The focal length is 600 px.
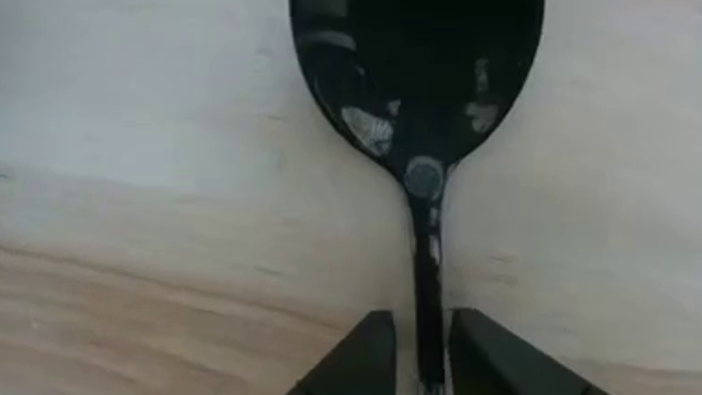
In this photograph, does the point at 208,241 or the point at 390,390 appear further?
the point at 208,241

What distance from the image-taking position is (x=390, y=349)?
3.32 inches

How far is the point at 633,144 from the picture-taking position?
104 mm

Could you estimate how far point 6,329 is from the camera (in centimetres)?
10.9

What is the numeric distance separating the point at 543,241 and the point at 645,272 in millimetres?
20

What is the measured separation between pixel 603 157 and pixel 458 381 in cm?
4.7

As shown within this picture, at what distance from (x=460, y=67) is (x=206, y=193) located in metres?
0.049

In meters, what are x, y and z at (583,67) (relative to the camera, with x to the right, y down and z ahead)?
(0.040, -0.022, 0.102)

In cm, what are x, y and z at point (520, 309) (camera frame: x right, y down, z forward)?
(3.1, 2.1, 10.7)

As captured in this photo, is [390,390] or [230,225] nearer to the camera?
[390,390]

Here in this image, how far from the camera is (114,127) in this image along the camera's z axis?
0.105 m

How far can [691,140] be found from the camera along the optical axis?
103 mm

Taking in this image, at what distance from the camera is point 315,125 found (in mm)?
104

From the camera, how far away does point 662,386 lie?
0.109m

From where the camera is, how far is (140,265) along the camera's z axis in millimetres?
107

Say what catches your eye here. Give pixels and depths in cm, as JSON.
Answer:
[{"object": "black spoon", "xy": [419, 65], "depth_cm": 9.9}]

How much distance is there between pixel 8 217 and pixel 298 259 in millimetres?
52
